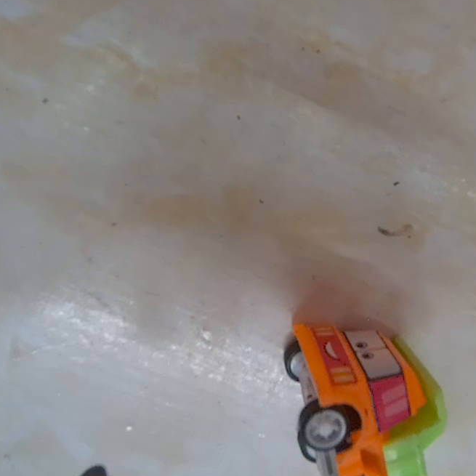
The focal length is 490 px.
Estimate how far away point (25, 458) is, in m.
0.132
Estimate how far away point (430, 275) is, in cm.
13.1
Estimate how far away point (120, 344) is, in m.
0.127
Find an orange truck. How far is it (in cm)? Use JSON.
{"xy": [371, 420], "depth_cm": 10.6}
